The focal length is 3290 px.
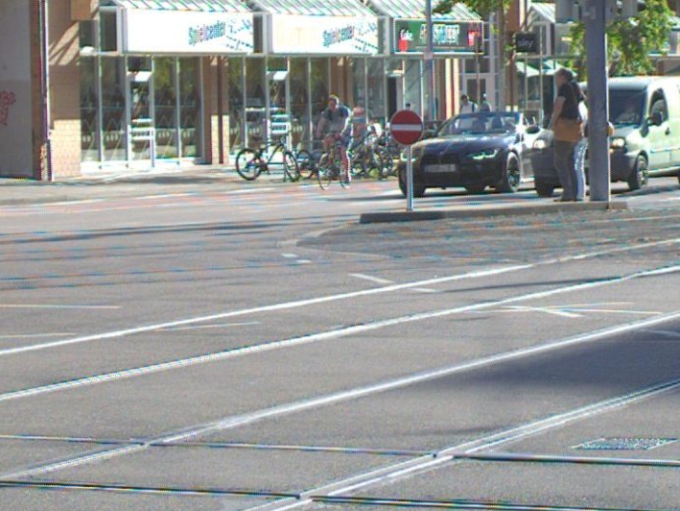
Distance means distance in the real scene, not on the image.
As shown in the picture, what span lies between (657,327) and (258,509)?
786 cm

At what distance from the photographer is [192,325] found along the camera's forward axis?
1926 cm

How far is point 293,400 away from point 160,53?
61.8 metres

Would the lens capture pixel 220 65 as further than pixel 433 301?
Yes

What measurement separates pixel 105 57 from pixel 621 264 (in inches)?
1944

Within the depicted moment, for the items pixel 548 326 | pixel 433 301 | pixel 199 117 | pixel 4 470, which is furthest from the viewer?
pixel 199 117

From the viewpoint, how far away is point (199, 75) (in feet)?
257

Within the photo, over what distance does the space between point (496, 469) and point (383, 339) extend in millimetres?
5876

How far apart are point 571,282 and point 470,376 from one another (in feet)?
22.1

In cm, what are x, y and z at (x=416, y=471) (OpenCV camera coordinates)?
(29, 80, 1230)

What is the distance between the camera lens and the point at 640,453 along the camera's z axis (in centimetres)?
1277

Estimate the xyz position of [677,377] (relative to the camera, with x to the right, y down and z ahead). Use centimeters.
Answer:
(163, 58, 1586)

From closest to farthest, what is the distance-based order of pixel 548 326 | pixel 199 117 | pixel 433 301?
pixel 548 326 → pixel 433 301 → pixel 199 117

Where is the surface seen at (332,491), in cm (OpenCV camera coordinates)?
(-3, 83, 1164)

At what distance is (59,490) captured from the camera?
11583 millimetres

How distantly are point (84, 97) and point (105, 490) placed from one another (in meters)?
61.3

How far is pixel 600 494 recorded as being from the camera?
1166cm

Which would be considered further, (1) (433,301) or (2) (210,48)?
(2) (210,48)

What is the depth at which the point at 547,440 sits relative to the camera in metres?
13.3

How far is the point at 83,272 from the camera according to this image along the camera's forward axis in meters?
23.9

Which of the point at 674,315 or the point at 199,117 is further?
the point at 199,117

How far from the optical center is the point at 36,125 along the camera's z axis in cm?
7078

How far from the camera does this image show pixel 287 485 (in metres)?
12.0
